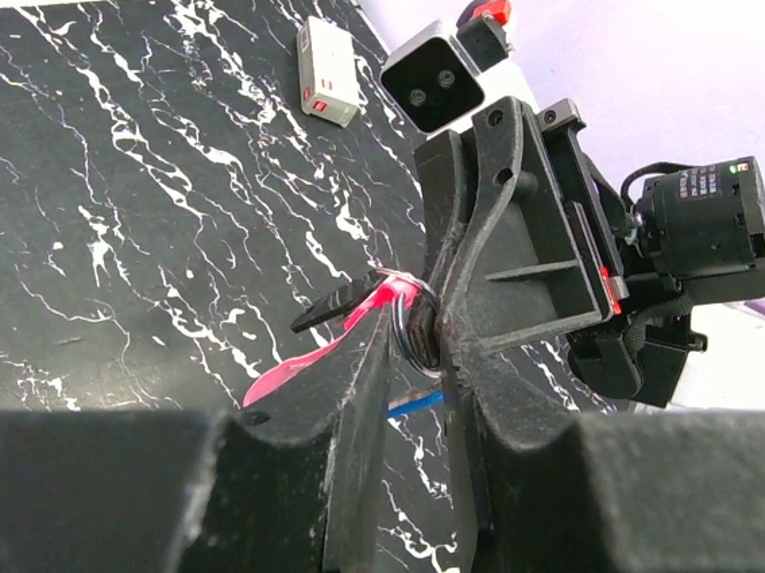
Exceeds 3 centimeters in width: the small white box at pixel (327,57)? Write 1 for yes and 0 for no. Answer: 1
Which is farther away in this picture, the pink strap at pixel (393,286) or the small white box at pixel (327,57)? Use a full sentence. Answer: Of the pink strap at pixel (393,286) and the small white box at pixel (327,57), the more remote from the camera is the small white box.
